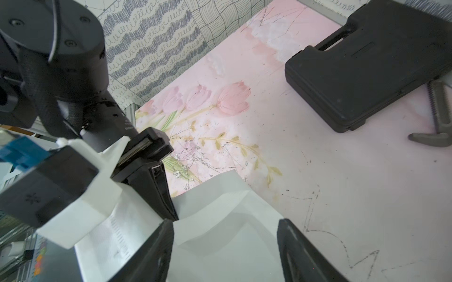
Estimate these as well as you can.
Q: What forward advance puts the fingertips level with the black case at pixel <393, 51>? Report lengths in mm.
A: 257
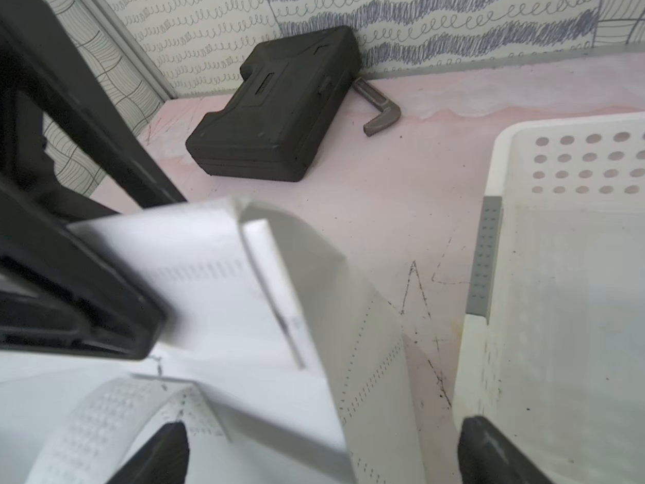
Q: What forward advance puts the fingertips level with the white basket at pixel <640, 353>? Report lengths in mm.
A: 107
